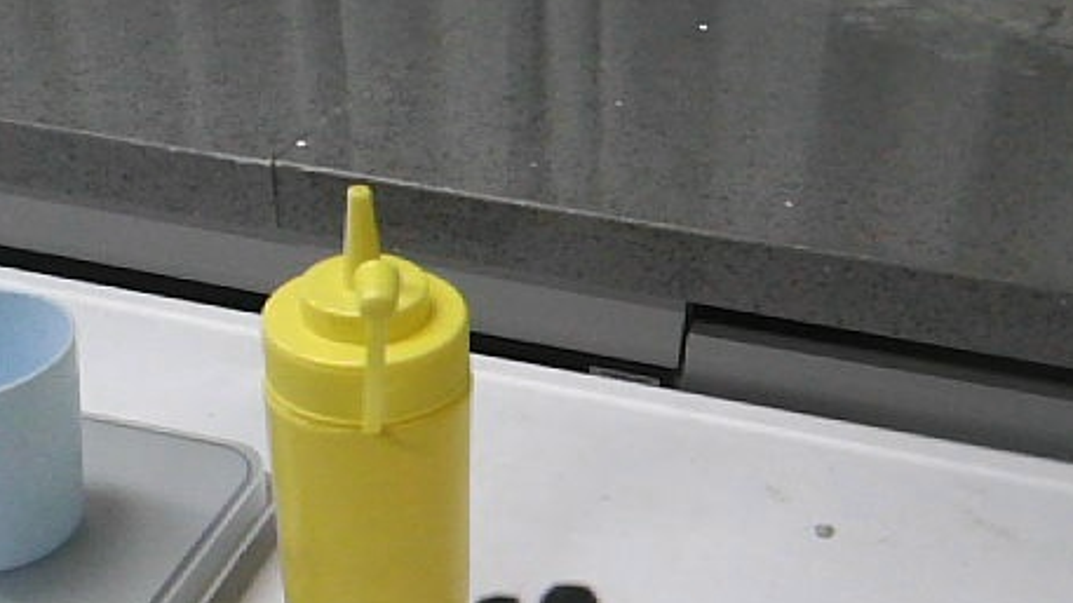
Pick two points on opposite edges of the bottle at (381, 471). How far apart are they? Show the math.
Real size ≈ 5.8 cm
Edges: (276, 476), (468, 468)
Size in the image = √((468 − 276)² + (476 − 468)²) = 192 px
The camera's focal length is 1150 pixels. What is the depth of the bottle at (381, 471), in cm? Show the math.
Depth = focal length × real size / size in the image = 1150 × 5.8 / 192 = 34.7 cm
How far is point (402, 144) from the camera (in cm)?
63.7
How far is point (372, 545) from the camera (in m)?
0.35
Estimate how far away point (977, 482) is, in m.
0.55
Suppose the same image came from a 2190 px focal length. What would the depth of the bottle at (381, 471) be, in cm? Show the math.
Depth = focal length × real size / size in the image = 2190 × 5.8 / 192 = 66.2 cm
